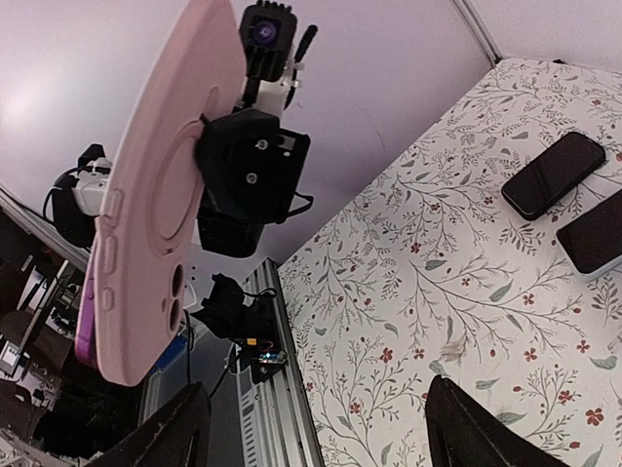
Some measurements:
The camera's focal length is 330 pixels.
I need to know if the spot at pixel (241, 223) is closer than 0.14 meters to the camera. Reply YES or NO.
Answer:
NO.
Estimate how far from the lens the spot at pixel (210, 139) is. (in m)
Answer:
Maybe 0.131 meters.
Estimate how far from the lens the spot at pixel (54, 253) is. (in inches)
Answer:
Roughly 28.3 inches from the viewpoint.
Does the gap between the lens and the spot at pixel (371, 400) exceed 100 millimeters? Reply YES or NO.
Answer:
YES.
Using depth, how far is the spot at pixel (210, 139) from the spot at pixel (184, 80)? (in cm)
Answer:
Best guess: 3.5 centimeters.
